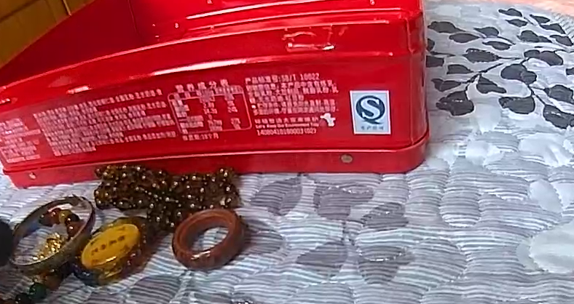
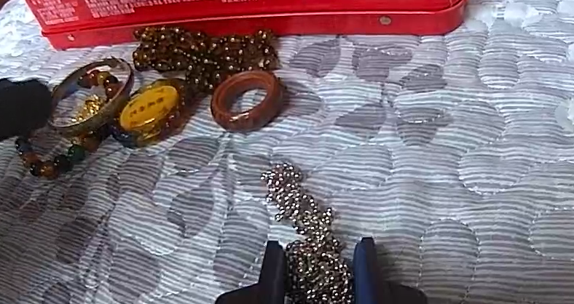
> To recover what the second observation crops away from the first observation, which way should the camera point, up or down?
up
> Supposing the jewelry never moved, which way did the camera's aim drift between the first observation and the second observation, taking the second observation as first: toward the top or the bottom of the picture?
the top
